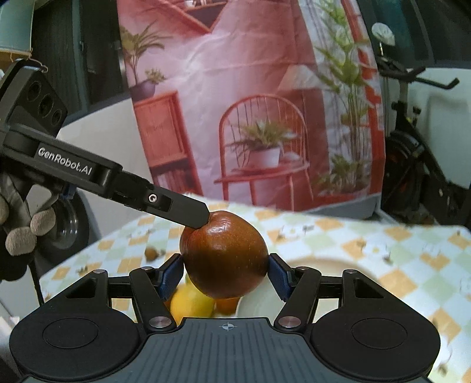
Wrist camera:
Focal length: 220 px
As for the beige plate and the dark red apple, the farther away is the beige plate.
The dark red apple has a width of 5.1 cm.
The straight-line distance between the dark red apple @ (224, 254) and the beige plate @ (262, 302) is 19.9 cm.
